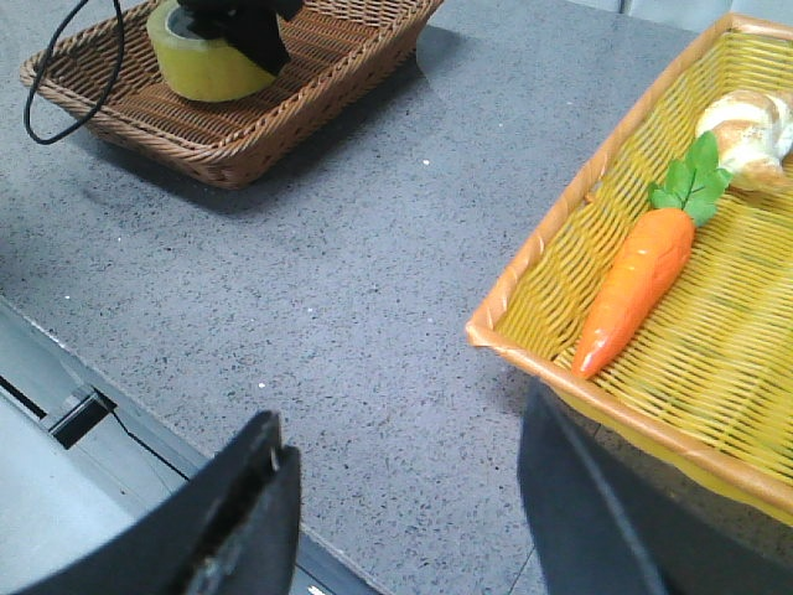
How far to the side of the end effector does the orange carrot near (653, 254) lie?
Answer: Right 6 in
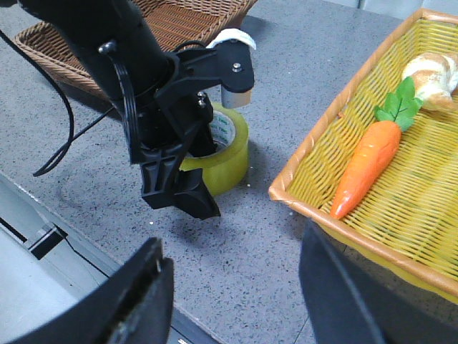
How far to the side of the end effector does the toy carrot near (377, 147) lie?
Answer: Right 6 in
